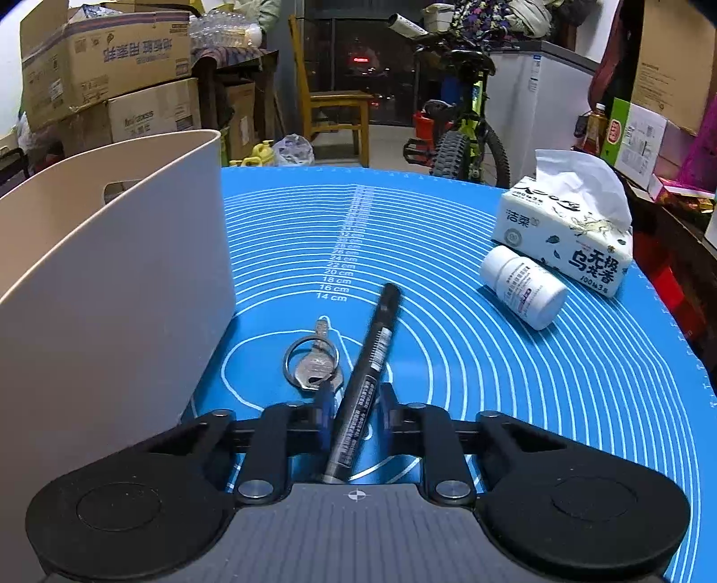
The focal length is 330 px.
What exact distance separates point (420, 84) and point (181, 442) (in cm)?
309.8

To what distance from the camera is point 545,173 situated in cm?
28.3

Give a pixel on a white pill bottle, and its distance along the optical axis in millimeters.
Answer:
[522,287], 200 millimeters

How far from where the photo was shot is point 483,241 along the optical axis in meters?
0.295

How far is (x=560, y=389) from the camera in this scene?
173 mm

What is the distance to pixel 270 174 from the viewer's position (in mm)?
417

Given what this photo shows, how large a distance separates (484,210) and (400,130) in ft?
8.763

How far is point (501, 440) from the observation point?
0.074 m

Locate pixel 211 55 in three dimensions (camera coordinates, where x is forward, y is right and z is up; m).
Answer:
(0.724, -0.447, 0.802)

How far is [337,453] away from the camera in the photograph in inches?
4.98

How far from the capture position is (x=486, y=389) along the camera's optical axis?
0.175 meters

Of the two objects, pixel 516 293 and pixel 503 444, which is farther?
pixel 516 293

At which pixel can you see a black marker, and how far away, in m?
(372, 359), 0.171 m

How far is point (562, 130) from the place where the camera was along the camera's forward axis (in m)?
0.932

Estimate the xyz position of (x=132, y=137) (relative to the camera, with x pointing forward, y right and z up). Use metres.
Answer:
(0.613, -0.565, 0.452)

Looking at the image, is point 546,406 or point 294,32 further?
point 294,32

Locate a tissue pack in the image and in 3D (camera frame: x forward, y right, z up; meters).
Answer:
(569, 233), at (0.238, 0.181, 0.070)

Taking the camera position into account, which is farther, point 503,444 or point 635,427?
point 635,427

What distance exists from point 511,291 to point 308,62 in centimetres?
268.3

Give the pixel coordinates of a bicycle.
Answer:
(462,130)

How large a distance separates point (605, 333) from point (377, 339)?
0.184 meters

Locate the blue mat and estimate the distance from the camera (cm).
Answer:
(516, 381), 17.9 cm

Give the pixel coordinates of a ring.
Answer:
(314,363)
